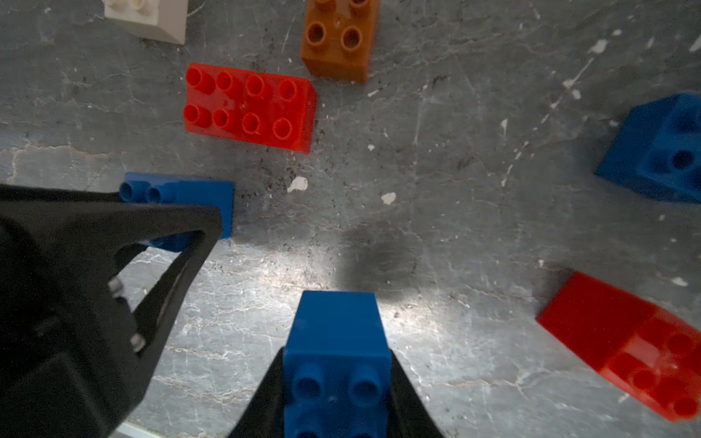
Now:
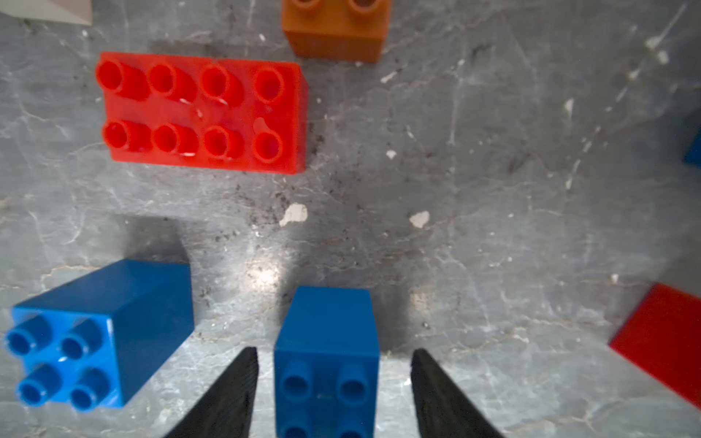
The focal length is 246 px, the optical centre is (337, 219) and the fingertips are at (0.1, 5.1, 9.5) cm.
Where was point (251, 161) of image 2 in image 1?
[271, 138]
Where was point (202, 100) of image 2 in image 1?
[245, 96]
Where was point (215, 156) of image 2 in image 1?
[249, 132]
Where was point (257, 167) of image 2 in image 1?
[275, 143]
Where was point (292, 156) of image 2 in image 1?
[298, 137]
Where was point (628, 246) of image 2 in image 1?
[552, 238]
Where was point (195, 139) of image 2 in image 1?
[238, 120]
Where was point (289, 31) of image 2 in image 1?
[305, 58]
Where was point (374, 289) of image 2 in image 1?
[351, 248]
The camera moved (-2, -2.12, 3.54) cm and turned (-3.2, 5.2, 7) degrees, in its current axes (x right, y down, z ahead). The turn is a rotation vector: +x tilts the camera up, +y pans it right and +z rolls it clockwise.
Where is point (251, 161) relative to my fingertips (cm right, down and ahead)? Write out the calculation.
Same point in image 1: (271, 138)
Lens distortion: small, but non-square pixels can throw off triangulation
Depth ≈ 8.3 cm
Right of the camera ≈ -2.9 cm
Down from the camera ≈ -1.8 cm
From the fingertips = (right, down, depth) − fingertips = (-2.9, -1.8, 8.3) − (0.1, 5.1, 9.5) = (-3.0, -6.9, -1.2) cm
If I closed now, would that point be between the fingertips? no
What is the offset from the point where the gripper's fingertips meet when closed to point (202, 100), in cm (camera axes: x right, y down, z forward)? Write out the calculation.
Same point in image 1: (245, 96)
Lens distortion: small, but non-square pixels can throw off triangulation
Depth ≈ 8.2 cm
Right of the camera ≈ -4.5 cm
Down from the camera ≈ -3.7 cm
From the fingertips = (right, down, depth) − fingertips = (-4.5, -3.7, 8.2) − (0.1, 5.1, 9.5) = (-4.6, -8.8, -1.3) cm
If I closed now, would that point be between the fingertips? no
